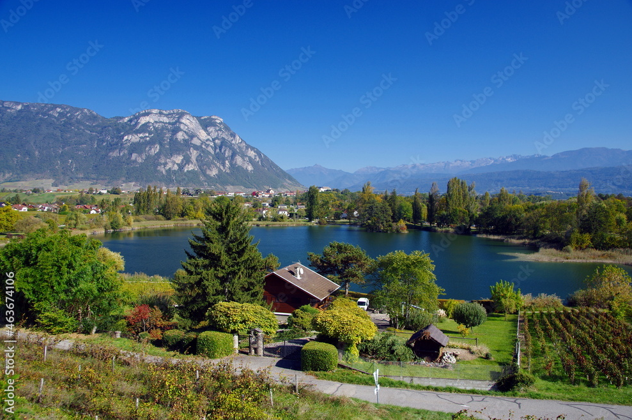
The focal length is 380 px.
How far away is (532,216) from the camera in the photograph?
7035 centimetres

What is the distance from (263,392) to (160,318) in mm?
11344

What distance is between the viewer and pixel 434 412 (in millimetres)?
10310

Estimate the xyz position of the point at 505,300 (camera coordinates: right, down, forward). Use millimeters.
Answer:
(13201, 6332, 26513)

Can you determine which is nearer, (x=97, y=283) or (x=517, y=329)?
(x=97, y=283)

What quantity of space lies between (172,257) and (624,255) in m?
60.5

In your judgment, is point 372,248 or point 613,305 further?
point 372,248

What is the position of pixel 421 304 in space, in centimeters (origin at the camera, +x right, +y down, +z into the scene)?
(632, 571, 2276)

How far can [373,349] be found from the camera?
15.4 meters

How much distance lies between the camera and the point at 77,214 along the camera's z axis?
78559 millimetres

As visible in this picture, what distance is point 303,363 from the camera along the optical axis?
13.0 m

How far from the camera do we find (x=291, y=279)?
2526cm

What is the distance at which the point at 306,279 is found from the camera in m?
26.3

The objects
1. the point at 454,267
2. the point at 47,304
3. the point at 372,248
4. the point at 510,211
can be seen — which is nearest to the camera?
the point at 47,304

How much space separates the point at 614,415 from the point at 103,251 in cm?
3507

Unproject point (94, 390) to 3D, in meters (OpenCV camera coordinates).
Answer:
(-4.77, 3.89, 8.14)

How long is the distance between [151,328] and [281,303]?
30.8 feet

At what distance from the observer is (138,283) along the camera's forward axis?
3035 cm

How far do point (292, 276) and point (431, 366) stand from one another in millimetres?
13518

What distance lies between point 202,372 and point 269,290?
16053mm

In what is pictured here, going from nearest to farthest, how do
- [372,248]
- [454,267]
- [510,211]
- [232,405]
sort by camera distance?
[232,405], [454,267], [372,248], [510,211]

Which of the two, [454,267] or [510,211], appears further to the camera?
[510,211]

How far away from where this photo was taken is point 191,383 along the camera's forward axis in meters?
8.51
